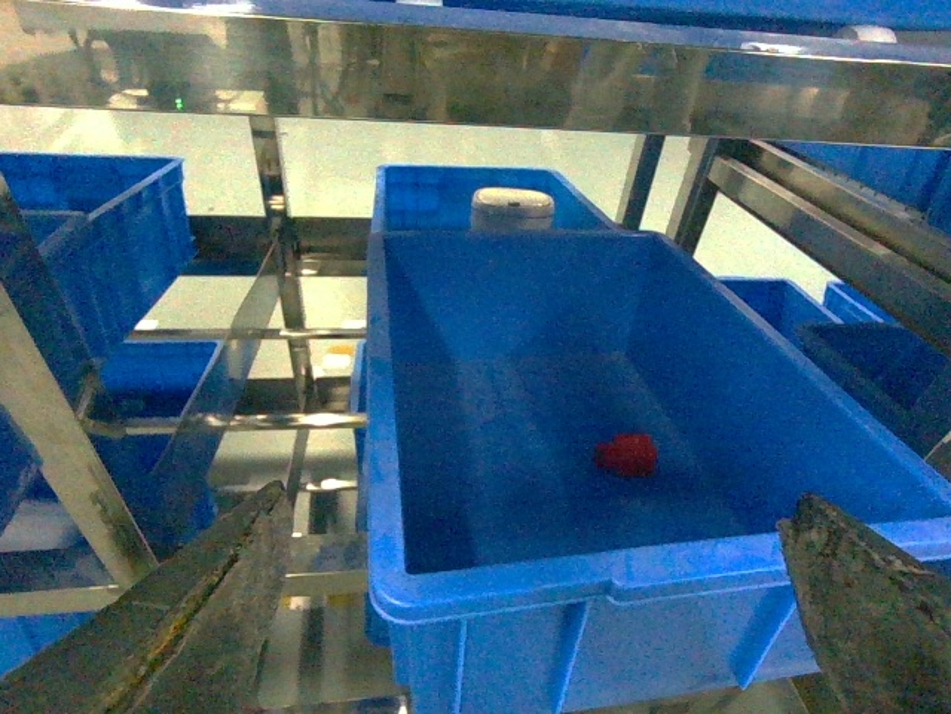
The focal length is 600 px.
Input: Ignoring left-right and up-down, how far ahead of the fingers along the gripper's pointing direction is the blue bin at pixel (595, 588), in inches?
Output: About 4.8 inches, forward only.
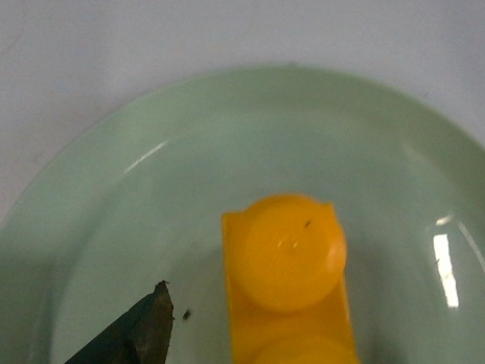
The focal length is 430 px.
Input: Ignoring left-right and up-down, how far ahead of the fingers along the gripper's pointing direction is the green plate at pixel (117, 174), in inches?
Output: About 2.1 inches, forward only.
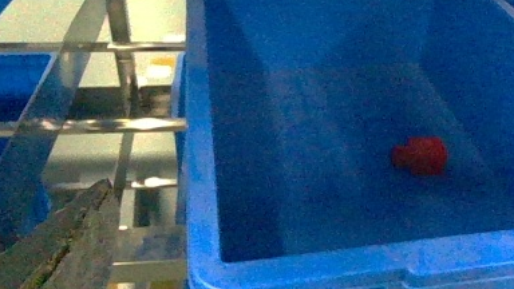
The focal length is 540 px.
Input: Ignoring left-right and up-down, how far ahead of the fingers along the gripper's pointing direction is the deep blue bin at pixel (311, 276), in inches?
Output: About 4.5 inches, forward only.
